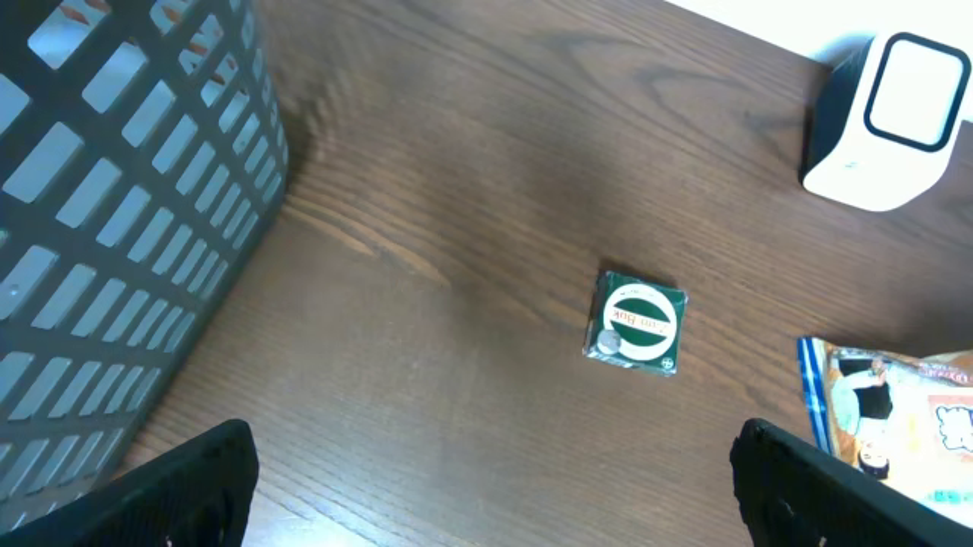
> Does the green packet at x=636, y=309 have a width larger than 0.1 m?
no
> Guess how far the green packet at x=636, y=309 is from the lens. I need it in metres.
0.359 m
